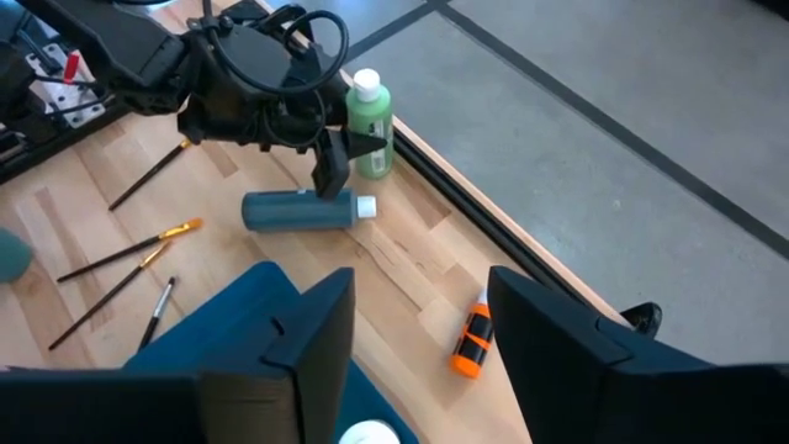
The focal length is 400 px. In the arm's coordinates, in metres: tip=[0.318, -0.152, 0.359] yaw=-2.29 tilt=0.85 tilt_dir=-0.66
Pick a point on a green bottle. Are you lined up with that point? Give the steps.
Green bottle: at (367, 99)
Going straight down, the gripper lands at: (422, 394)
Error right in the picture ~ -0.052 m
Error up in the picture ~ 0.281 m
Picture right, in the arm's axes = (cos(yaw), sin(yaw)) = (cos(-2.29), sin(-2.29)) = (-0.659, -0.752)
Picture up, in the arm's axes = (-sin(yaw), cos(yaw)) = (0.752, -0.659)
Move = error right * picture right + error up * picture up = -0.052 * (-0.659, -0.752) + 0.281 * (0.752, -0.659) = (0.246, -0.146) m
New position = tip + move = (0.318, -0.152) + (0.246, -0.146) = (0.564, -0.298) m
Length of the move = sqrt(0.246**2 + (-0.146)**2) = 0.286 m
Lined up (within 0.02 m)? 0.286 >= 0.02, so no
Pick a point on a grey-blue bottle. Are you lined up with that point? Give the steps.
Grey-blue bottle: at (275, 210)
Going straight down, the gripper lands at: (422, 394)
Error right in the picture ~ -0.172 m
Error up in the picture ~ 0.199 m
Picture right, in the arm's axes = (cos(yaw), sin(yaw)) = (cos(-2.29), sin(-2.29)) = (-0.659, -0.752)
Picture up, in the arm's axes = (-sin(yaw), cos(yaw)) = (0.752, -0.659)
Move = error right * picture right + error up * picture up = -0.172 * (-0.659, -0.752) + 0.199 * (0.752, -0.659) = (0.263, -0.002) m
New position = tip + move = (0.318, -0.152) + (0.263, -0.002) = (0.581, -0.154) m
Length of the move = sqrt(0.263**2 + (-0.002)**2) = 0.263 m
Lined up (within 0.02 m)? 0.263 >= 0.02, so no
